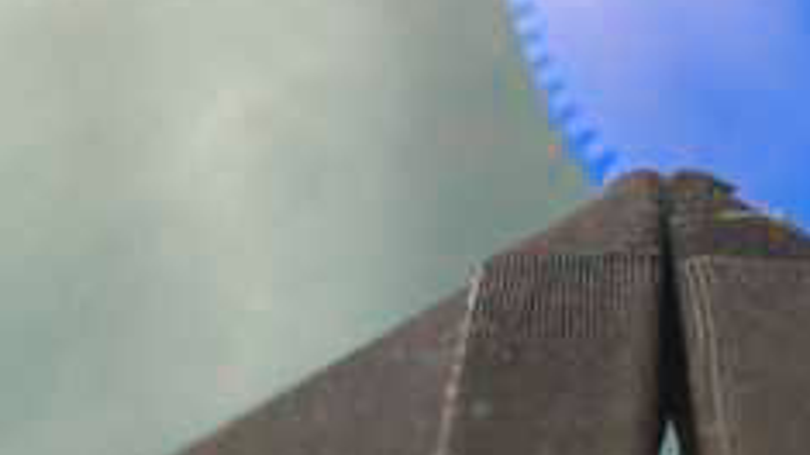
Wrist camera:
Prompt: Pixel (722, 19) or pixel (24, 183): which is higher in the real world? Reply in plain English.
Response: Pixel (722, 19) is higher.

